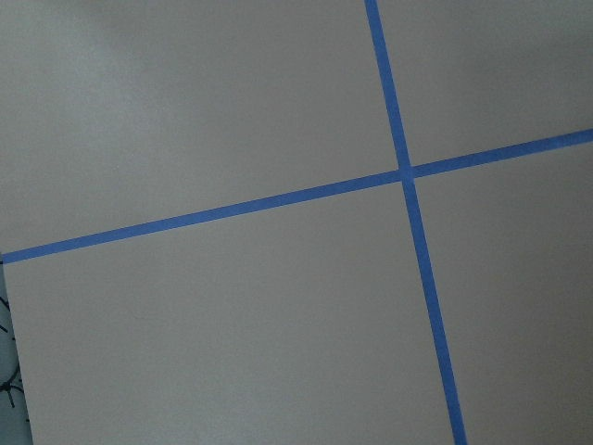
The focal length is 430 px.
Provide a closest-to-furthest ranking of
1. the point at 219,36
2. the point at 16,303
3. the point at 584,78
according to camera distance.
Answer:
the point at 584,78 < the point at 219,36 < the point at 16,303

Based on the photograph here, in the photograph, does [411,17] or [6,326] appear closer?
[411,17]

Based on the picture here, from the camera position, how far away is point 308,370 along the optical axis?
1.234 feet

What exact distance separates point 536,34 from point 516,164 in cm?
10.7

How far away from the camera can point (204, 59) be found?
394 millimetres

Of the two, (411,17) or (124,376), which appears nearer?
(411,17)

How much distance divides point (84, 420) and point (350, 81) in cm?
40.1

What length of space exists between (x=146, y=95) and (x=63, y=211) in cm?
13.8

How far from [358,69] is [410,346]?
0.240 metres

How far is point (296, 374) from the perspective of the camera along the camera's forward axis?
0.378 m

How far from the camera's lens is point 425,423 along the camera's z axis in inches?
14.15

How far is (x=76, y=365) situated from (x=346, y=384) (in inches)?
10.13

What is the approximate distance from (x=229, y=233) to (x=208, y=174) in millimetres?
57

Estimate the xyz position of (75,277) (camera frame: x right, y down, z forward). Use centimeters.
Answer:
(-21.3, 5.1, 41.4)

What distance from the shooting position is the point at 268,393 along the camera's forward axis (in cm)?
38.2

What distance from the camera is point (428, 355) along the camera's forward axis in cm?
36.0

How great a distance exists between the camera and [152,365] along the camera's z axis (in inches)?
15.75

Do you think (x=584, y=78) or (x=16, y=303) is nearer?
(x=584, y=78)

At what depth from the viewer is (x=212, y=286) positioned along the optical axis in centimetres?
39.1

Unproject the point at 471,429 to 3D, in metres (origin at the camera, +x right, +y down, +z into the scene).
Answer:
(0.143, 0.168, 0.353)

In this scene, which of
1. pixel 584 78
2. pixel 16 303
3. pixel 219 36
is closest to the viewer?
pixel 584 78

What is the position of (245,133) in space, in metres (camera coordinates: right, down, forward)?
(-0.047, -0.082, 0.387)

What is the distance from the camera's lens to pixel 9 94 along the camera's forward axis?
42.7 centimetres
